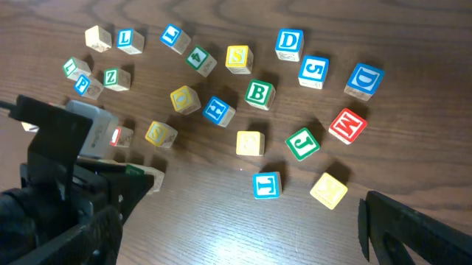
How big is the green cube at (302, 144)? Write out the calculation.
True size ≈ 3.0 cm
Endpoints: (292, 152), (313, 136)
Size in pixels = √((313 − 292)² + (152 − 136)²) = 26 px
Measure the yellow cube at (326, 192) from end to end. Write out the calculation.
True size ≈ 3.1 cm
Endpoints: (320, 202), (336, 180)
Size in pixels = √((336 − 320)² + (202 − 180)²) = 27 px
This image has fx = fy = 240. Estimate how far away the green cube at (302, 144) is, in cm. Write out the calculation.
Distance = focal length × true size / size in pixels = 240 × 3.0 / 26 = 27.7 cm
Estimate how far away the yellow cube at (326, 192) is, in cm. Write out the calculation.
Distance = focal length × true size / size in pixels = 240 × 3.1 / 27 = 27.6 cm
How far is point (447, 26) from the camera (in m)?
0.28
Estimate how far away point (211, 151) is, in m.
0.35
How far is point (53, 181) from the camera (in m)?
0.19
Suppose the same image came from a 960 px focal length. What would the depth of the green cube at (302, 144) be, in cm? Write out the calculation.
Distance = focal length × true size / size in pixels = 960 × 3.0 / 26 = 110.8 cm
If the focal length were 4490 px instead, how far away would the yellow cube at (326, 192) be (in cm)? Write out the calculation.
Distance = focal length × true size / size in pixels = 4490 × 3.1 / 27 = 515.5 cm
